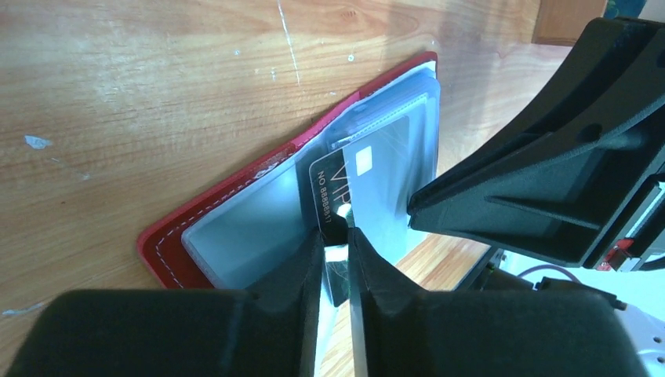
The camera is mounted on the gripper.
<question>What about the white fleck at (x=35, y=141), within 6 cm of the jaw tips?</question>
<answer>no</answer>
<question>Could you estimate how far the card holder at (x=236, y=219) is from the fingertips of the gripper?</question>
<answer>5.2 cm</answer>
